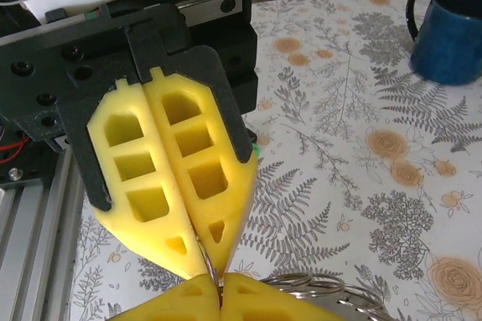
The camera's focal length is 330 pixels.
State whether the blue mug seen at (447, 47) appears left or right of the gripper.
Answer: Right.
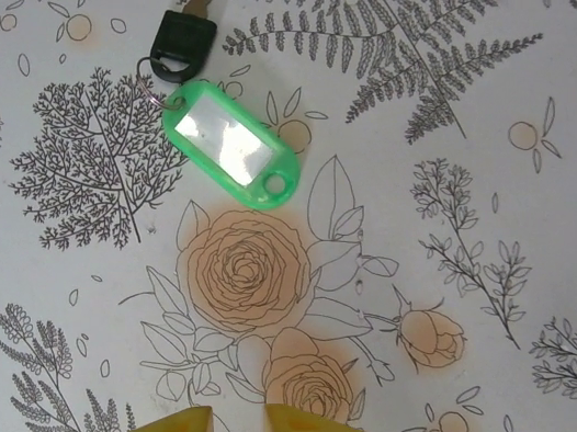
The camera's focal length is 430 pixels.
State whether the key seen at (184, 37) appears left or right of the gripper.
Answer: Left.
